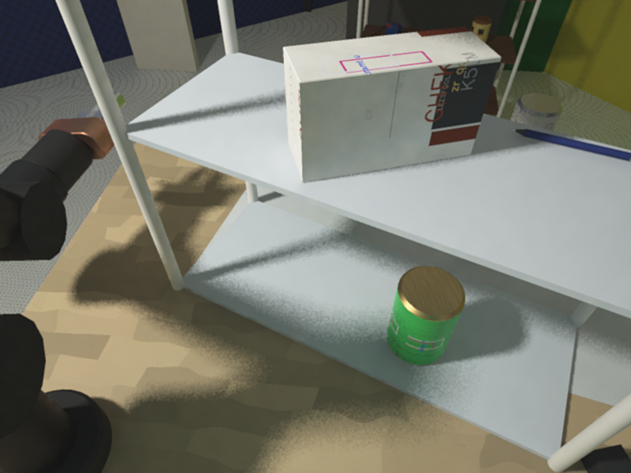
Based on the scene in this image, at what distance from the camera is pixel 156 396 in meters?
0.52

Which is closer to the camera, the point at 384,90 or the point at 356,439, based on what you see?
the point at 384,90

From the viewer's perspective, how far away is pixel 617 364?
0.55 meters

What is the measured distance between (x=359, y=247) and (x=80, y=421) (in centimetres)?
41.8

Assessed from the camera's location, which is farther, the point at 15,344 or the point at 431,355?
the point at 431,355

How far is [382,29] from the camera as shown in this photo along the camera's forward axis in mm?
2201

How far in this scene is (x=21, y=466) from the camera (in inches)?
15.83

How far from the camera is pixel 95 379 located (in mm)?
537

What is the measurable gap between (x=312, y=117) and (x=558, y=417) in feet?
1.43

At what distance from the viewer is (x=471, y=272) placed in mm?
647

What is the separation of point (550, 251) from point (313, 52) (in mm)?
238

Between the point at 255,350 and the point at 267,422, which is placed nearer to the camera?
the point at 267,422

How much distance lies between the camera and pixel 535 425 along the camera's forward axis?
0.49 meters

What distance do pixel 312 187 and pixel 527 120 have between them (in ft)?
1.79

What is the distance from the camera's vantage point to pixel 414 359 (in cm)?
52.7

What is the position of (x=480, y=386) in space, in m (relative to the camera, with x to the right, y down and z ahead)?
(0.197, 0.179, 0.523)

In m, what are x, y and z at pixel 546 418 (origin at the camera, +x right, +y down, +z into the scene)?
(0.261, 0.207, 0.497)

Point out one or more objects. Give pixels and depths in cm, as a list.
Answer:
- can [424,314]: 46.3 cm
- box [386,100]: 34.4 cm
